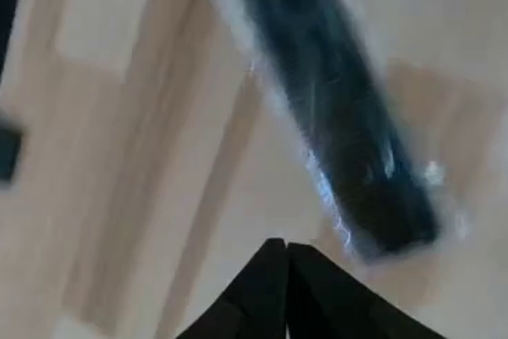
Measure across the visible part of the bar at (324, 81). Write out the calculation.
Real size: about 3.2 cm
Edges: (278, 107), (367, 59)
Size in the image = sqrt((367 - 278)^2 + (107 - 59)^2) = 101 px
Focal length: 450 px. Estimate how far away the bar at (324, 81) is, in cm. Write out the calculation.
Distance = focal length * real size / size in the image = 450 * 3.2 / 101 = 14.3 cm
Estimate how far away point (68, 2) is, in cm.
16.6
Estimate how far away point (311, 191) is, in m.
0.152
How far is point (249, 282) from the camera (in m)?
0.079
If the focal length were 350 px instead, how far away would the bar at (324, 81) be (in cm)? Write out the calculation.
Distance = focal length * real size / size in the image = 350 * 3.2 / 101 = 11.1 cm
